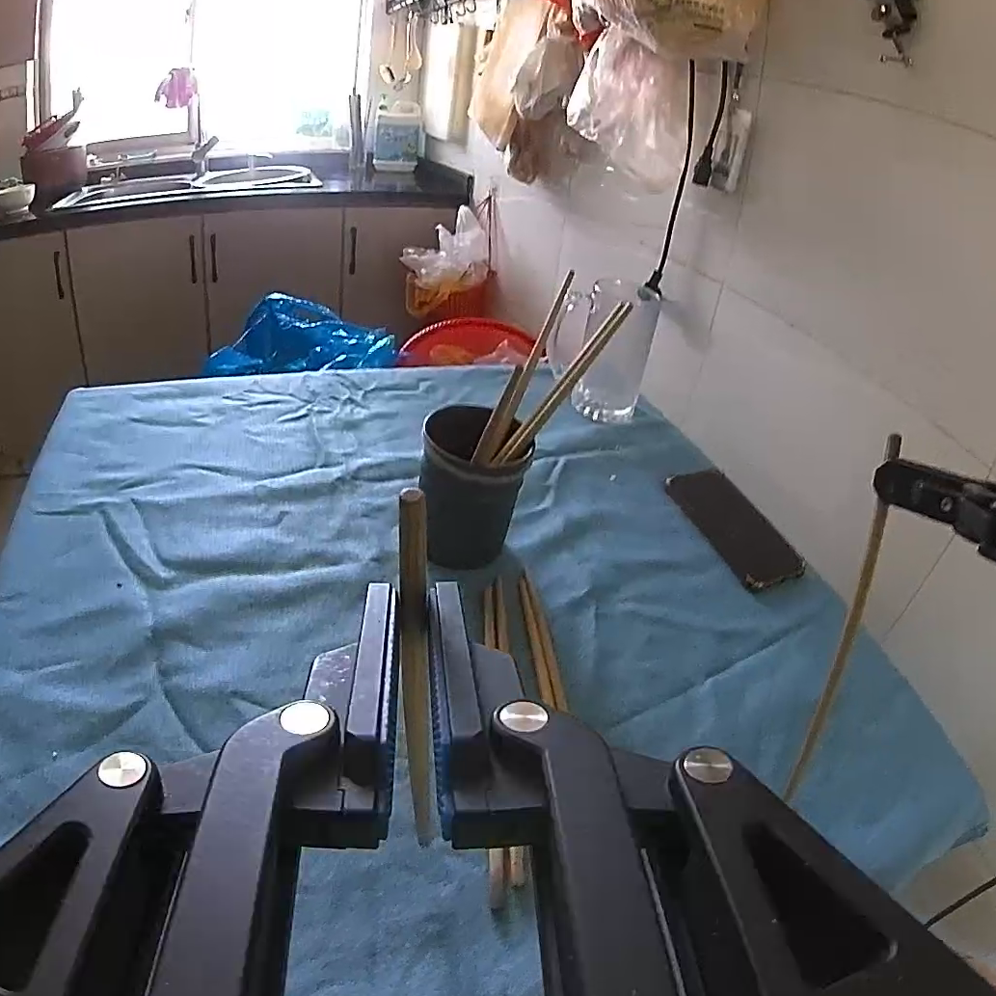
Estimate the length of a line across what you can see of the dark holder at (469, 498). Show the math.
Real span ~ 12.5 cm
Edges: (468, 569), (481, 407)
Span in pixels = sqrt((481 - 468)**2 + (569 - 407)**2) = 163 px
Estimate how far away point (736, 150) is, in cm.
62.6
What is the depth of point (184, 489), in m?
0.495
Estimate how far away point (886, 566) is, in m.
0.491
